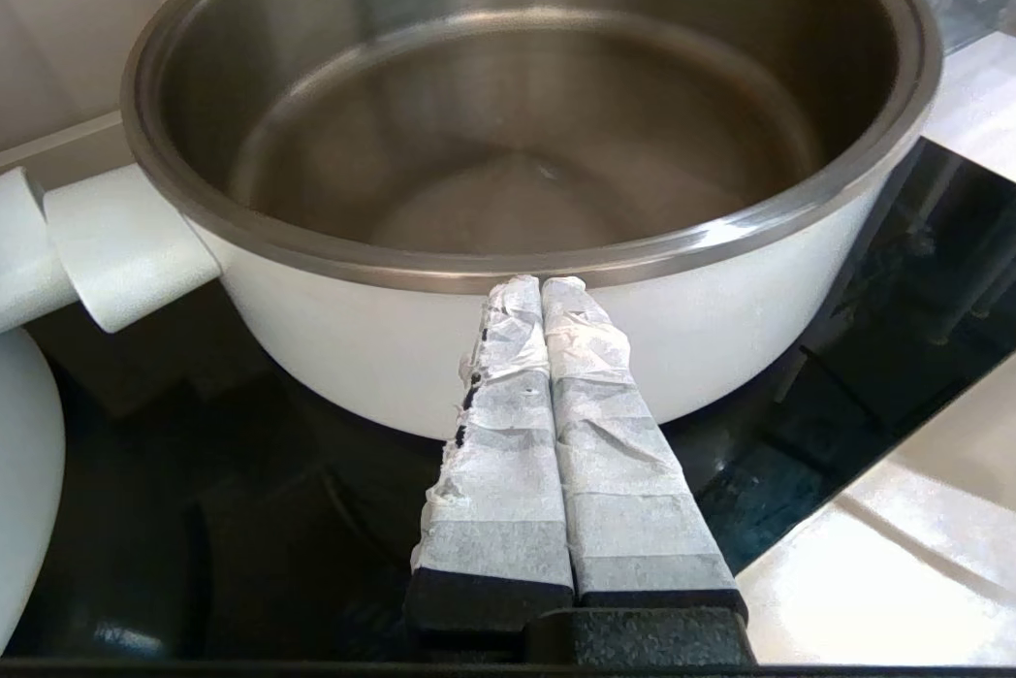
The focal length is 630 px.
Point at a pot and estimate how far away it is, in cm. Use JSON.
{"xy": [415, 138], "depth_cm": 35.8}
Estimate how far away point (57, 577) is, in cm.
23.7
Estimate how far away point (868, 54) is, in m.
0.259
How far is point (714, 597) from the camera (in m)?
0.070
